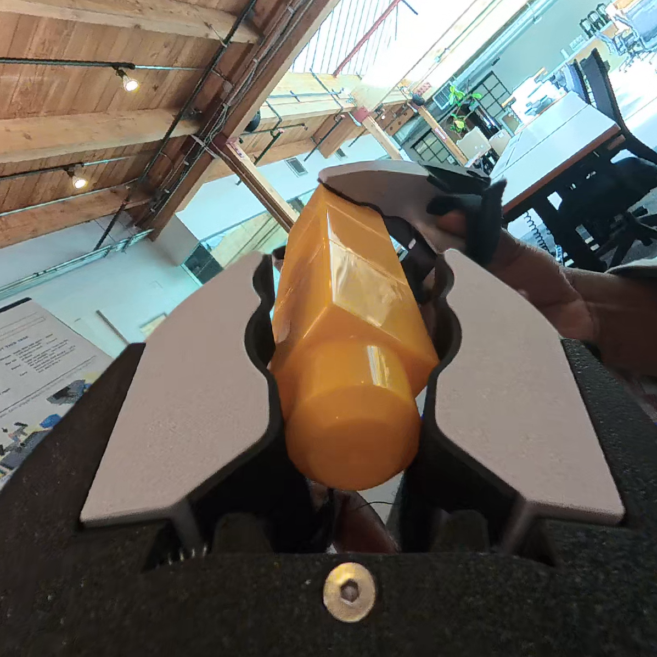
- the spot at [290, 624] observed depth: 51 mm
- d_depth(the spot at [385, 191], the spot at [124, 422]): 105 mm
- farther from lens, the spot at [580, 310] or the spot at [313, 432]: the spot at [580, 310]
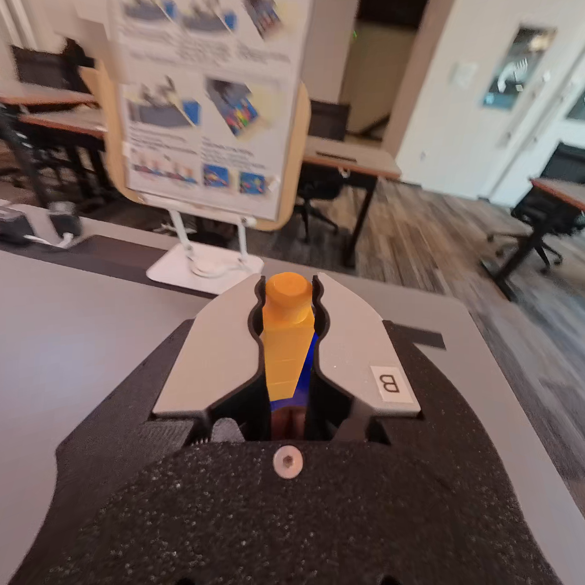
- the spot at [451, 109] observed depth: 3487 mm
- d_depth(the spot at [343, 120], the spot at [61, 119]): 437 mm
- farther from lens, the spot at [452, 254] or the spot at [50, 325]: the spot at [452, 254]
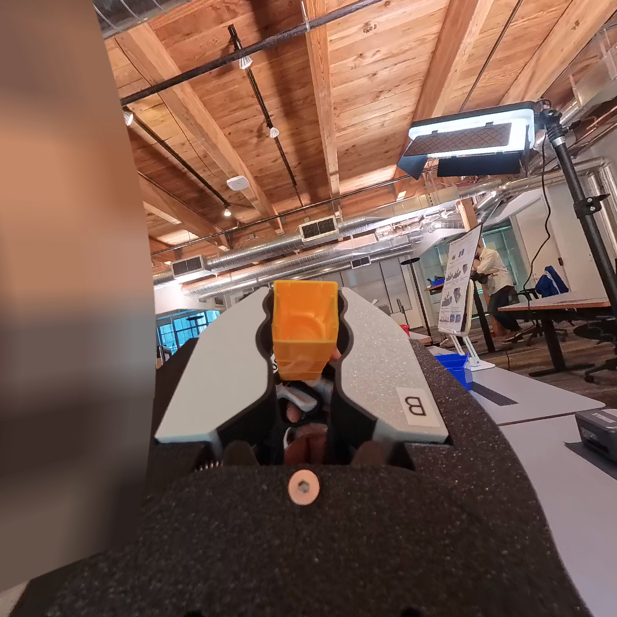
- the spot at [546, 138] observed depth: 3321 mm
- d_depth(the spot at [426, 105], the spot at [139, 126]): 431 mm
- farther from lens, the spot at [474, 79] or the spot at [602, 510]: the spot at [474, 79]
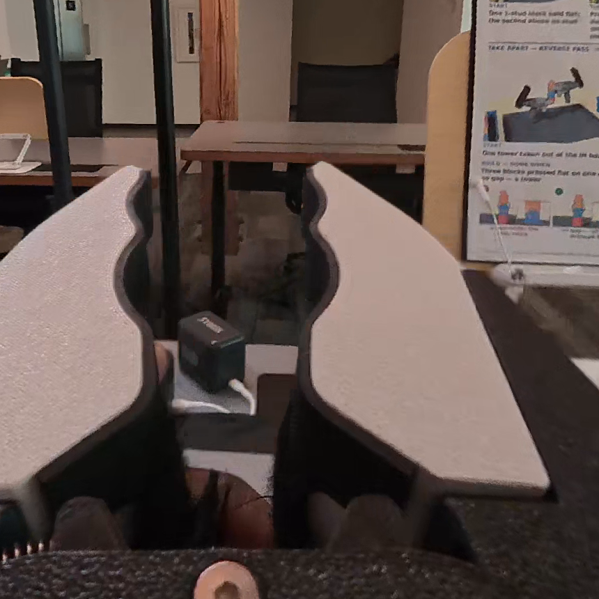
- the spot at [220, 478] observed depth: 480 mm
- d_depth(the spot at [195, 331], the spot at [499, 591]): 545 mm
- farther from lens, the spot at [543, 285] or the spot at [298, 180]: the spot at [298, 180]
